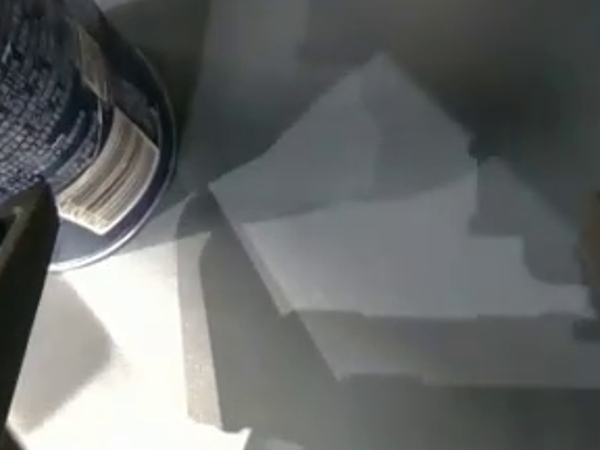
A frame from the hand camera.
The scene depth at the spot at pixel 521,86 is 189 mm.
The picture puts the spot at pixel 236,378 at a depth of 181 mm.
The scene depth at the spot at pixel 559,140 is 185 mm.
From the lens, the spot at pixel 126,401 is about 182 mm away.
Relative to the camera, the spot at pixel 98,294 sits at a depth of 189 mm.
Seen from the camera, the spot at pixel 444,288 lies at a depth of 181 mm.
The camera is separated from the spot at pixel 398,213 by 185 mm.
